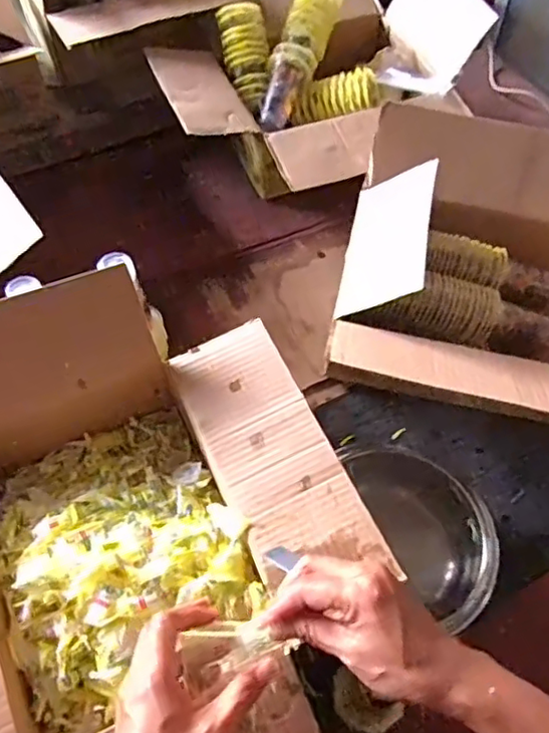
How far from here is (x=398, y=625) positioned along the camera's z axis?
378mm

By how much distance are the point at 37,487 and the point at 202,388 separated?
0.22m

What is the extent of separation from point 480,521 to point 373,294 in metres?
0.29

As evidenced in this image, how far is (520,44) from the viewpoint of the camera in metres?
1.34

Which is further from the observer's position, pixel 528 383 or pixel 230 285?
pixel 230 285

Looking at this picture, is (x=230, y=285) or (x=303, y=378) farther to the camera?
(x=230, y=285)

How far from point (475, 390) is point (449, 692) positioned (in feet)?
1.11

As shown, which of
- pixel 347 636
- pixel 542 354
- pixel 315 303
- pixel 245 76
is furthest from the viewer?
pixel 245 76

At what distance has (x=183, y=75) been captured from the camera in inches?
39.58

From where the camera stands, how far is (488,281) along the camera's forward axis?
0.83 m

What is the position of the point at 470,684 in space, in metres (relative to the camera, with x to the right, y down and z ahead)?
(0.118, 0.191, 0.370)

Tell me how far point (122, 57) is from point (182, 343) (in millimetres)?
569

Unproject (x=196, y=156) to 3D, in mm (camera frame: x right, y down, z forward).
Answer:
(-132, -356, 1071)

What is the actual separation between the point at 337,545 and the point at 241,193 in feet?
2.15

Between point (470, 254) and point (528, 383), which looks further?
point (470, 254)

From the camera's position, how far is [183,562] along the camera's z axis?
604 millimetres

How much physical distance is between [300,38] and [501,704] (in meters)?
0.97

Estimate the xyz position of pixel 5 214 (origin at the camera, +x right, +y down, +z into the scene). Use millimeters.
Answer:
(-339, -191, 799)

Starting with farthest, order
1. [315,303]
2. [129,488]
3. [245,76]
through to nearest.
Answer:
[245,76] → [315,303] → [129,488]

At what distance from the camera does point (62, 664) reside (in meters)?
0.57

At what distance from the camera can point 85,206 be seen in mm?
1001

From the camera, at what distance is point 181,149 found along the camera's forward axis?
1072 millimetres

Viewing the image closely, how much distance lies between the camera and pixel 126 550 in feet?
2.01
